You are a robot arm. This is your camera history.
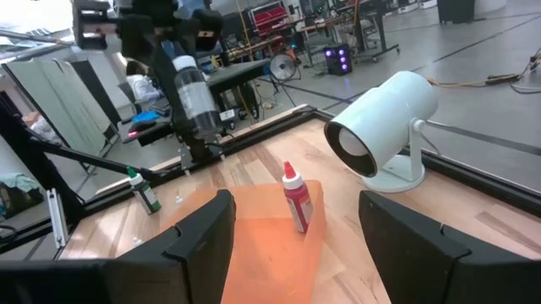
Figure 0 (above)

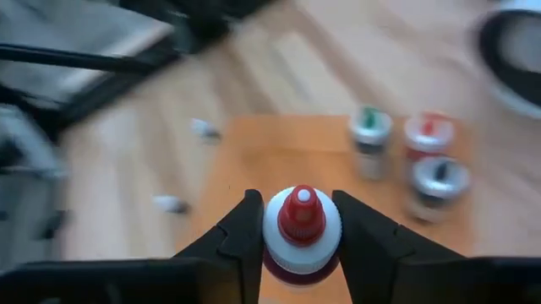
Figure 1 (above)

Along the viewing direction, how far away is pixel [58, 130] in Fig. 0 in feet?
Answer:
10.9 ft
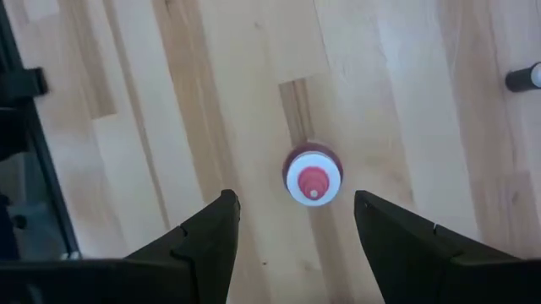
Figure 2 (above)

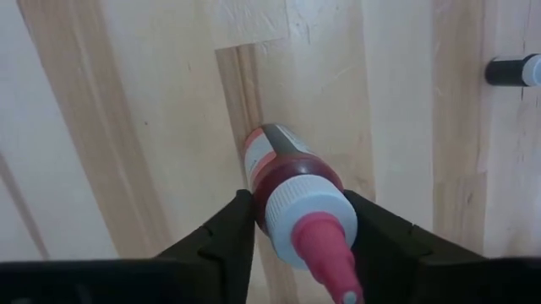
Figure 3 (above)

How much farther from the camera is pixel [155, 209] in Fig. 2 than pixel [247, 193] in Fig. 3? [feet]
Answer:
0.5 ft
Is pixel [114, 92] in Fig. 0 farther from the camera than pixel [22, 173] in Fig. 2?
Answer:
yes
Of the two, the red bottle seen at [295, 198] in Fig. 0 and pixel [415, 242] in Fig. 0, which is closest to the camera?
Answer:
pixel [415, 242] in Fig. 0
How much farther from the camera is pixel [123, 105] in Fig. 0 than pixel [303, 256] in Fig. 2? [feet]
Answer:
13.1 ft
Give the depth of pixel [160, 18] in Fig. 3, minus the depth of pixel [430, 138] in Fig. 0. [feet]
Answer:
-6.7 ft
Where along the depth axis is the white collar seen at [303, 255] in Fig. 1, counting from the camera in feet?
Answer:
0.3 ft
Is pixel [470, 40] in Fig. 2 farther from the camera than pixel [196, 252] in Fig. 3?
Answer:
yes
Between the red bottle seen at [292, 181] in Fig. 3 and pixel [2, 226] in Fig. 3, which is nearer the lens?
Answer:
the red bottle seen at [292, 181] in Fig. 3
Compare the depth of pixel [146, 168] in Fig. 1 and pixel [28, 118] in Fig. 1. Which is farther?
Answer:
pixel [28, 118] in Fig. 1
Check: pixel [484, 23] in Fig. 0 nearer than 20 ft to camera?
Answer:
yes
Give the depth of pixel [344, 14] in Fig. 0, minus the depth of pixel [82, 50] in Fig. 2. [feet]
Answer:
13.7 ft
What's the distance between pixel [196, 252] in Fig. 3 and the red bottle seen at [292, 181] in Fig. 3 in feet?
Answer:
0.1 ft
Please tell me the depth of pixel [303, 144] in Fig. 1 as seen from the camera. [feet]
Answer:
1.2 ft
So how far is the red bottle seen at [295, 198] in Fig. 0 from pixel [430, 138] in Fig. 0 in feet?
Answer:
7.2 ft
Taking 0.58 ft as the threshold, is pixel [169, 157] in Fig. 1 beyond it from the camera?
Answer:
yes
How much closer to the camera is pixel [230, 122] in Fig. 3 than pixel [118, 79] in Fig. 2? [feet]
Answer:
0.3 ft
